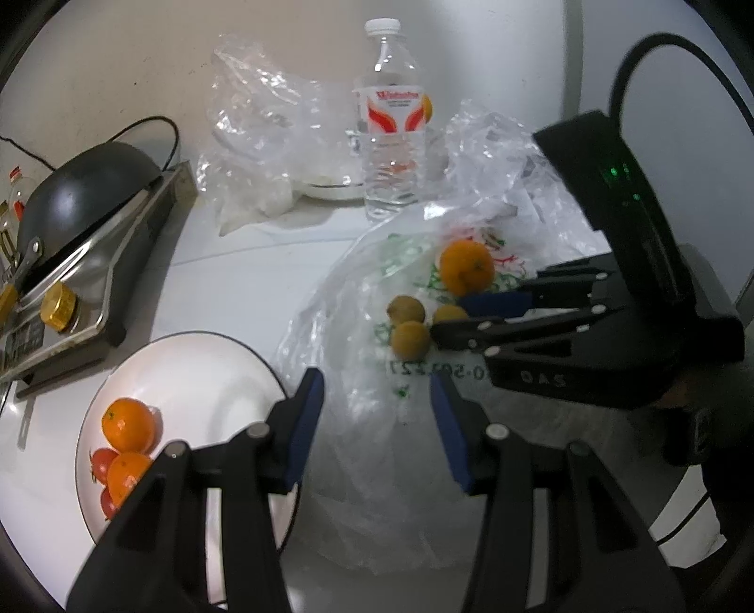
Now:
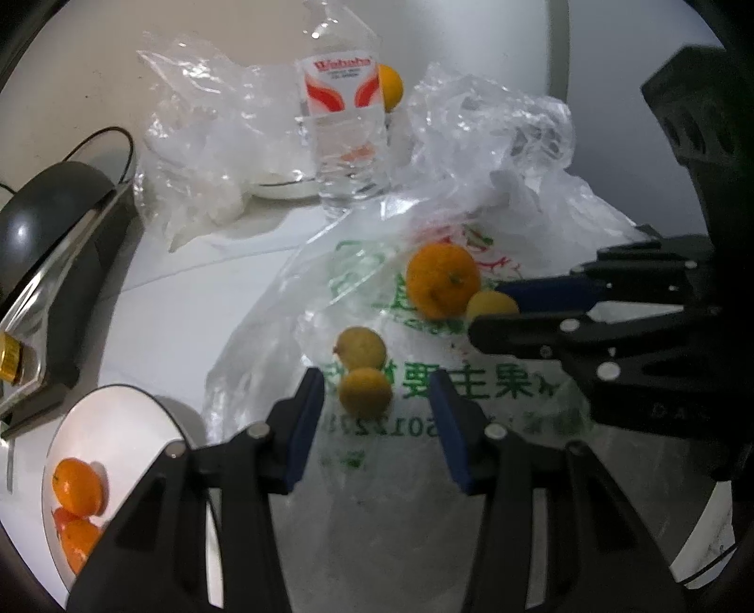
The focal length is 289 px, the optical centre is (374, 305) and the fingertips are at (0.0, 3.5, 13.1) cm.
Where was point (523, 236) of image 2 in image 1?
[528, 239]
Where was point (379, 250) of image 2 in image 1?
[418, 243]
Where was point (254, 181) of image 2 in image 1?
[306, 181]
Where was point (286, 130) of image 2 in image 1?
[337, 141]
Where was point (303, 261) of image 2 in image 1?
[363, 246]
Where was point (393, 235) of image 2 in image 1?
[430, 232]
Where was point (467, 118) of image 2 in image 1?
[490, 147]
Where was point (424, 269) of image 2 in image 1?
[454, 258]
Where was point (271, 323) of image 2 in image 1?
[339, 290]
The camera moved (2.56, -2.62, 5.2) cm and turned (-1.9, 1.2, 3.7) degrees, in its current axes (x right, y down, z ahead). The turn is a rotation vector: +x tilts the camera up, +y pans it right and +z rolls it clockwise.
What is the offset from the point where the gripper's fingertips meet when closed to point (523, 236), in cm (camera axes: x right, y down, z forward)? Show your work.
Match in image 1: (528, 239)
Lens distortion: too large to triangulate
Depth ≈ 17.9 cm
Right of the camera ≈ 10.4 cm
Down from the camera ≈ -4.8 cm
Offset = (right, down, depth) - fingertips = (10.4, -4.8, 17.9) - (0.0, 3.5, 13.1) = (10.4, -8.3, 4.8) cm
Would the fingertips close on that exact spot? no
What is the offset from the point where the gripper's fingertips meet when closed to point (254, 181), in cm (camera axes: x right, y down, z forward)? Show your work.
Match in image 1: (306, 181)
Lens distortion: too large to triangulate
Depth ≈ 25.9 cm
Right of the camera ≈ -12.3 cm
Down from the camera ≈ -12.7 cm
Offset = (right, down, depth) - fingertips = (-12.3, -12.7, 25.9) - (0.0, 3.5, 13.1) = (-12.3, -16.2, 12.8) cm
Would the fingertips close on that exact spot? no
